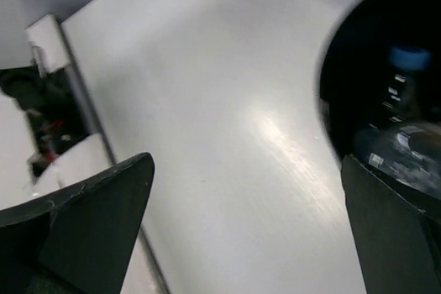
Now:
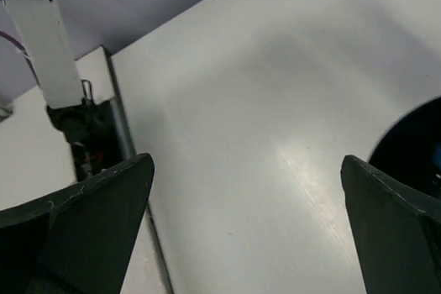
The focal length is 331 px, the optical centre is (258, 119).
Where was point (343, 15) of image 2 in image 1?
out of view
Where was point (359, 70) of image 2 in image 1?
[319, 8]
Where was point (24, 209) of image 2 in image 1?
on the gripper
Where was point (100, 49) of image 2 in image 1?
[49, 16]
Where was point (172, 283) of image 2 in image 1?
[147, 236]
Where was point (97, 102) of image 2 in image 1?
[51, 70]
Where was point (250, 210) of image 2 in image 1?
[220, 155]
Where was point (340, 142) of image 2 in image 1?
[305, 79]
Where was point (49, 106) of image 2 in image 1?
out of view
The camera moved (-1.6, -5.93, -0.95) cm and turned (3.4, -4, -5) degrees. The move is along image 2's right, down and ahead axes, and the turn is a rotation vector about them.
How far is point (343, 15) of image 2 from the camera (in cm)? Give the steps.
Match in image 1: out of view, so can't triangulate
Depth ≈ 64.7 cm
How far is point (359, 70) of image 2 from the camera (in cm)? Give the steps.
Match in image 1: (319, 8)
Lens distortion: small
Without the rotation = (319, 8) rotated by (-3.4, 4, 5) degrees = (351, 35)
Parallax in y = 35 − 70 = -35 px
Pixels from centre = 35 − 119 = -84 px
Depth = (focal length × move down − pixels from centre × move ahead) ÷ parallax = (331 × (-5.93) − (-84) × (-0.95)) ÷ (-35) = (-1962.83 − 79.8) ÷ (-35) = -2042.63 ÷ (-35) = 58.4 cm
